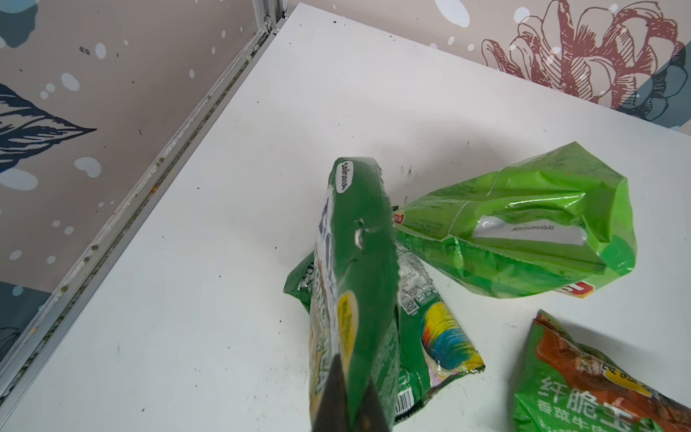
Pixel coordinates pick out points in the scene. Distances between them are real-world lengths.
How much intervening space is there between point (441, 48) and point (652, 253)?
36.2cm

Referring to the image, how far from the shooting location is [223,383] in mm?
234

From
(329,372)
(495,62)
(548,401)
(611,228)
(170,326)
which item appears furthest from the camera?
(495,62)

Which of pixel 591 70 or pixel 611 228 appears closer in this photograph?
pixel 611 228

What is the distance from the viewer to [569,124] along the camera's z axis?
14.92 inches

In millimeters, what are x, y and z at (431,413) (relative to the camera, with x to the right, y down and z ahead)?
(72, 154, 239)

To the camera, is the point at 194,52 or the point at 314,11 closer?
the point at 194,52

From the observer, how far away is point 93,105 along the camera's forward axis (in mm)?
266

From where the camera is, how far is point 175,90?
1.149 feet

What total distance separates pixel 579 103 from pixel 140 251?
57.8 cm

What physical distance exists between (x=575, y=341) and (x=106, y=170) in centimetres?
50.5

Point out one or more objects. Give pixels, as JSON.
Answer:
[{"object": "dark green snack packet", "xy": [360, 245]}]

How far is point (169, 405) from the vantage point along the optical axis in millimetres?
225

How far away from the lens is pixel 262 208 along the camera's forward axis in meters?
0.295

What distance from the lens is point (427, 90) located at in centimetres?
38.1

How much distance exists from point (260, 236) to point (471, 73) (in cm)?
36.4

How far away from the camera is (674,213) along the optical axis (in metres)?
0.338

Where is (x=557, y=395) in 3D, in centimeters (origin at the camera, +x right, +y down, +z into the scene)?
(16.3, 12.9, 21.8)
